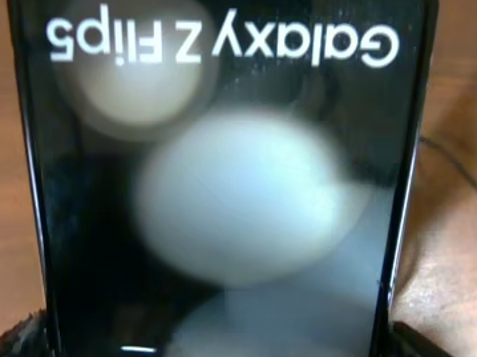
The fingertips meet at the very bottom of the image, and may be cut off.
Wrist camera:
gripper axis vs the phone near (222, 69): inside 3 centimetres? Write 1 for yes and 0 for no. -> 0
